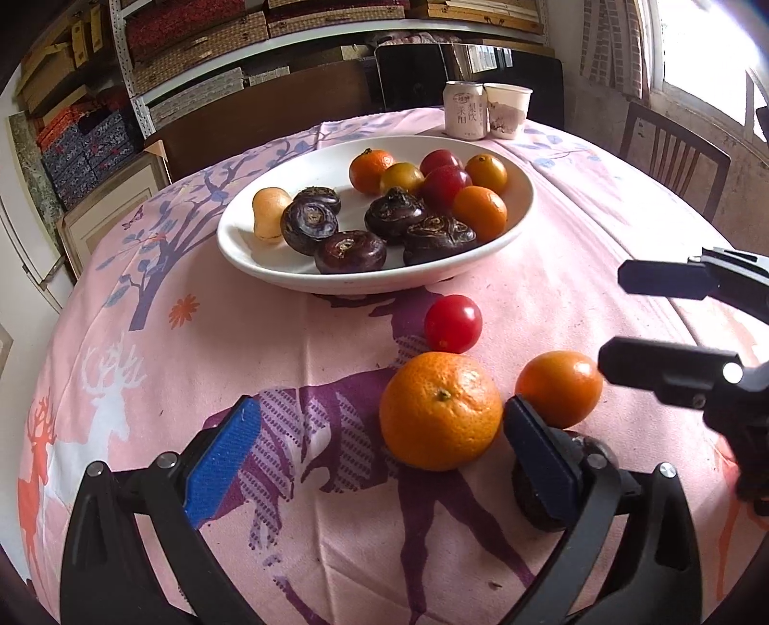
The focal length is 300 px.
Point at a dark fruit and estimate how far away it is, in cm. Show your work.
Position in the image: (353, 250)
Edge pixels: (315, 254), (386, 249)
Span in the image = √((386 - 315)² + (254 - 249)²) = 71 px
Real span ≈ 4.1 cm
Distance from the camera = focal length · real span / span in the image = 300 · 4.1 / 71 = 17.3 cm
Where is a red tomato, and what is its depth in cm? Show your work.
Position in the image: (452, 319)
Edge pixels: (424, 323), (482, 323)
Span in the image = 482 - 424 = 58 px
Real span ≈ 2.8 cm
Distance from the camera = focal length · real span / span in the image = 300 · 2.8 / 58 = 14.5 cm
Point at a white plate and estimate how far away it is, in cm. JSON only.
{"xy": [404, 148], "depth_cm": 29.4}
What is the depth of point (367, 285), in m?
0.140
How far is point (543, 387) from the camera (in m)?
0.099
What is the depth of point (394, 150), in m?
0.297
